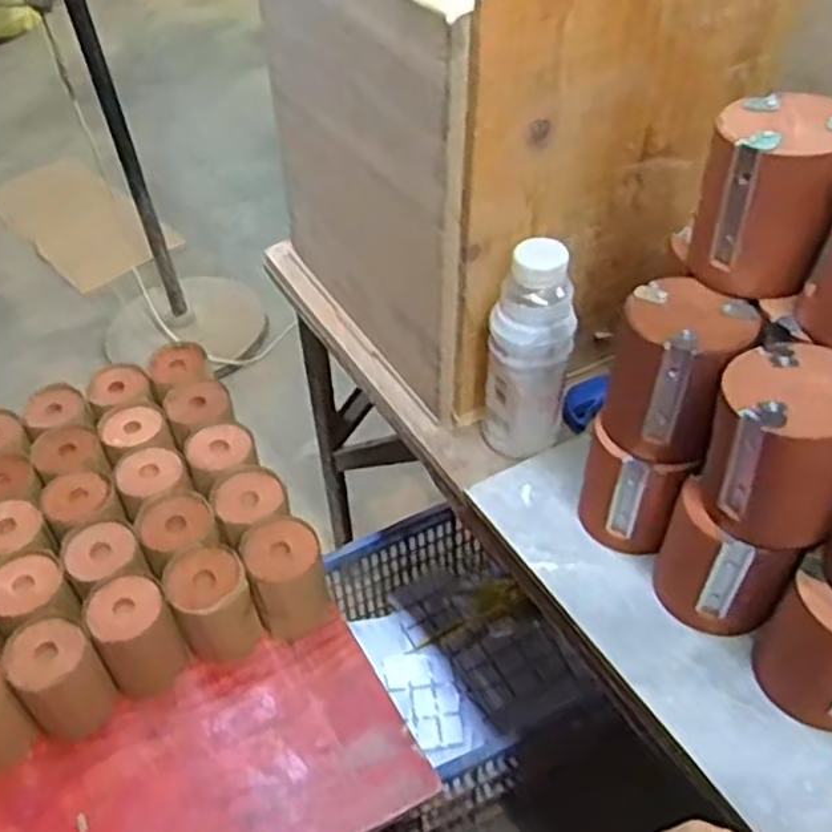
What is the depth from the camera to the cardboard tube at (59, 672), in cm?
83.0
